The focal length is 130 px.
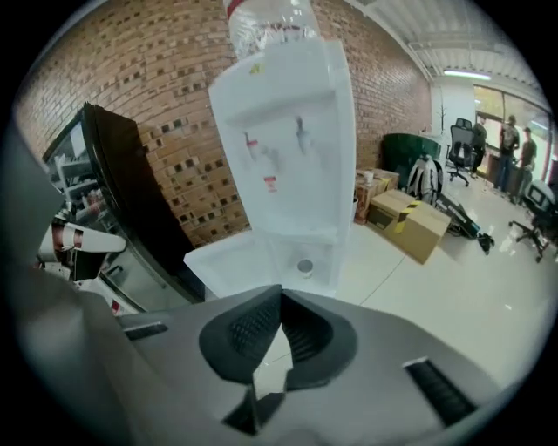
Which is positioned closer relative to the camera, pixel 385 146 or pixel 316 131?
pixel 316 131

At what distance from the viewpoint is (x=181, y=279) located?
0.511 metres

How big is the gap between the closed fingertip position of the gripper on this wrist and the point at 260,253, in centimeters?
40.9

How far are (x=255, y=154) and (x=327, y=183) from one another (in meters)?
0.168

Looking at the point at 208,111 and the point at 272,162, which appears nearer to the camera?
the point at 272,162

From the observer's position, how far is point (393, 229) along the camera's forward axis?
2.286 feet

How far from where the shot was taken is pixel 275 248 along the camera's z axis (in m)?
0.521

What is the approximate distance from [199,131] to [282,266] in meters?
0.843

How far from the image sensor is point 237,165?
0.305 metres

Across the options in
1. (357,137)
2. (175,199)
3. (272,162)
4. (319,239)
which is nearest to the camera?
(272,162)

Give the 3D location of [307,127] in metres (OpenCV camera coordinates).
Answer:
(0.050, -0.171, 0.207)

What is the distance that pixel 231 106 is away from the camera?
216mm

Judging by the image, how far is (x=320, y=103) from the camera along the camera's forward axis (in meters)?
0.173

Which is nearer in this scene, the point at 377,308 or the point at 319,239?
the point at 319,239

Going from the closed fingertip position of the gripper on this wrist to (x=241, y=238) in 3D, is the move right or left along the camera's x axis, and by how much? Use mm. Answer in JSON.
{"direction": "left", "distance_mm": 127}

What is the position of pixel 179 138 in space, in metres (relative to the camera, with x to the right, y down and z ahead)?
(-0.555, -0.454, 0.546)

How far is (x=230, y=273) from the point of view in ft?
1.625

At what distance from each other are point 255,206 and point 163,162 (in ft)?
2.225

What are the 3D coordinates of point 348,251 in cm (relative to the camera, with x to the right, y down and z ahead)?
(43.2, 19.1, 76.4)

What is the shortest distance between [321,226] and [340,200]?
0.085 m

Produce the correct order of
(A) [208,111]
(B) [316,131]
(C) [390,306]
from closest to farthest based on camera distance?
(B) [316,131] → (C) [390,306] → (A) [208,111]

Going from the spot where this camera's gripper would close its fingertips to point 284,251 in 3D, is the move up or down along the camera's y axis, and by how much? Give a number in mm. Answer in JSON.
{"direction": "down", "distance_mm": 74}

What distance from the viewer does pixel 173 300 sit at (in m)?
0.499

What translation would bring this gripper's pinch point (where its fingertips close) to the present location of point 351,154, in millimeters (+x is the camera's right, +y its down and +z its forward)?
(140, -176, 104)

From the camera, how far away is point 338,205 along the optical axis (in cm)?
28.2

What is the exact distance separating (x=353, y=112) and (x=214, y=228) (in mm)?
945

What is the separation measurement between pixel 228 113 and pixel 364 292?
838 millimetres
